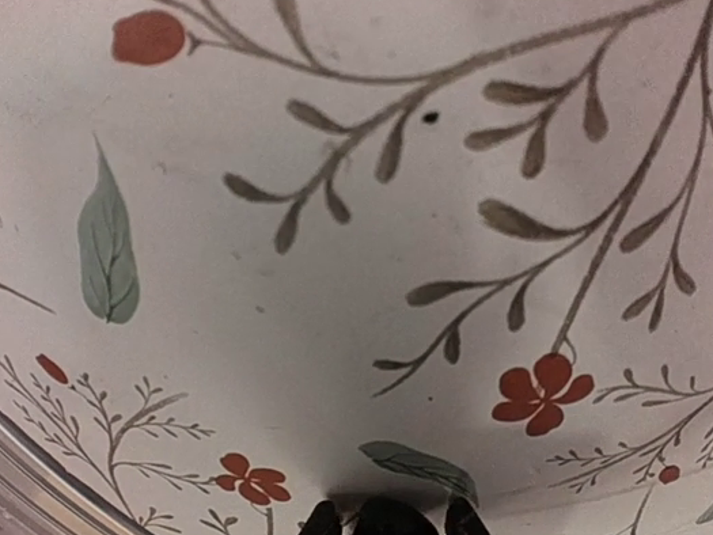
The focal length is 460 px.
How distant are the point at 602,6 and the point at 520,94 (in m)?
0.015

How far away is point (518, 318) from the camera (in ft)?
0.206

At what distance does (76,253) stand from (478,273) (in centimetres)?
6.2

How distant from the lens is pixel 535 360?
0.067 metres

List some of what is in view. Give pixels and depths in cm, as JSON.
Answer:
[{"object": "worktop", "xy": [356, 230], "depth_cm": 5.9}, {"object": "small black earbud", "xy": [390, 532], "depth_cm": 8.9}]

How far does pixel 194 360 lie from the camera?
7.4 cm

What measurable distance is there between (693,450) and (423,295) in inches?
2.91

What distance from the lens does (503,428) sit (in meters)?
0.075

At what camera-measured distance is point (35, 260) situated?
0.067 m

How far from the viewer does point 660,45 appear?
0.041 metres

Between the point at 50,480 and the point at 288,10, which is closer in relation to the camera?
the point at 288,10

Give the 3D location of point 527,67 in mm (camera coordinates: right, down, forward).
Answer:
(19, -22, 46)

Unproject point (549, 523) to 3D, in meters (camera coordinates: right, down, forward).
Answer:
(0.046, 0.061, 0.092)

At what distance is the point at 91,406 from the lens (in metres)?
0.086

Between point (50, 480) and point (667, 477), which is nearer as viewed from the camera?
point (667, 477)

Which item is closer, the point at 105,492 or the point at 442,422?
the point at 442,422

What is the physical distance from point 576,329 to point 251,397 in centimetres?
5.4

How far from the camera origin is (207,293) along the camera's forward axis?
66mm
